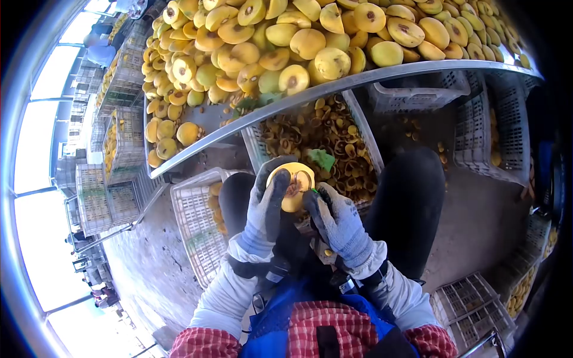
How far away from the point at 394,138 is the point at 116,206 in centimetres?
178.2

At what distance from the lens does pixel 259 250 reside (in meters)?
0.271

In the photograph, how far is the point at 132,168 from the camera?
95.2 cm

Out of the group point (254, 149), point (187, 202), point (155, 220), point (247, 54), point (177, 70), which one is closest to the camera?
point (247, 54)

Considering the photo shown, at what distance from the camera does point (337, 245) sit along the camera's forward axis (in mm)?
244

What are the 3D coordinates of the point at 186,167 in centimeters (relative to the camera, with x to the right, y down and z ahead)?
(-63.0, -11.7, 104.8)

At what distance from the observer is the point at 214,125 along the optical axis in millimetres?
451

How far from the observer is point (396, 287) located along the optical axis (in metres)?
0.228

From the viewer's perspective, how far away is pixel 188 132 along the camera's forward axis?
438mm

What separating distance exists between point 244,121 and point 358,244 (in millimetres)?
306

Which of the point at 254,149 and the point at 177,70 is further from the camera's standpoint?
the point at 254,149

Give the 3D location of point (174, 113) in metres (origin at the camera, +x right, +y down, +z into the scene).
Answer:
(-0.362, -0.236, 0.488)

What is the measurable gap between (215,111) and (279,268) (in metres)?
0.415

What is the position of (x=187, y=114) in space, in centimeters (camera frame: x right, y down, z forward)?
(-30.8, -22.4, 49.2)

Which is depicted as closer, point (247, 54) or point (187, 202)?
point (247, 54)

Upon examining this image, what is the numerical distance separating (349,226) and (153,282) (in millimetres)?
2431

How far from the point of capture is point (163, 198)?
4.051 ft

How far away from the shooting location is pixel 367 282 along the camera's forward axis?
24.5 cm

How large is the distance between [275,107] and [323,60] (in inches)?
4.94

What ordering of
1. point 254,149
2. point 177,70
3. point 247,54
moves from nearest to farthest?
point 247,54
point 177,70
point 254,149

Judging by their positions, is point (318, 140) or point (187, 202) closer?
point (318, 140)

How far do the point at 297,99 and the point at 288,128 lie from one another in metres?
0.286

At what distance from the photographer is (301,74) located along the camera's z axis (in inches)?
11.81
